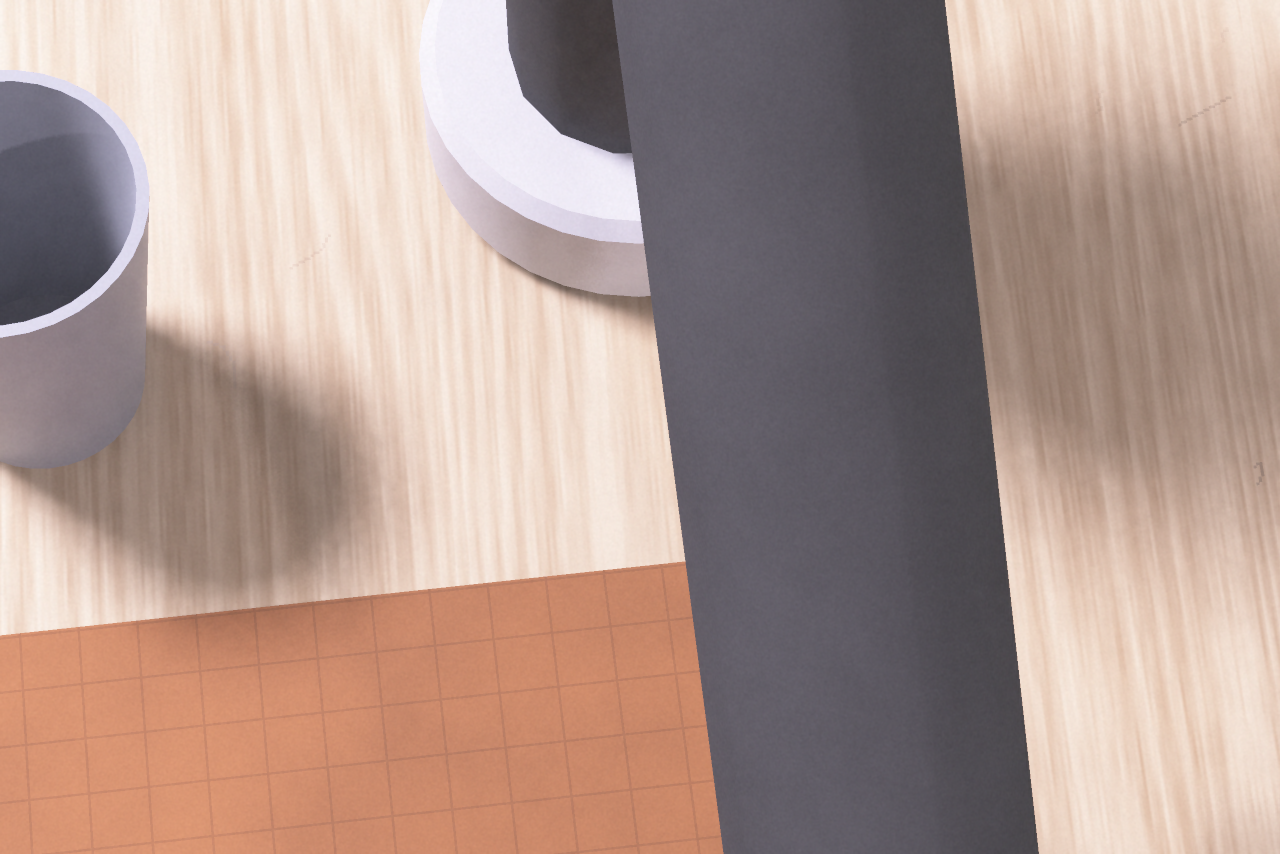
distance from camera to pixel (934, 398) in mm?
794
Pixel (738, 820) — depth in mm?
824
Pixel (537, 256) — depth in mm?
1030
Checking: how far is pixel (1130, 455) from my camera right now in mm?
1020
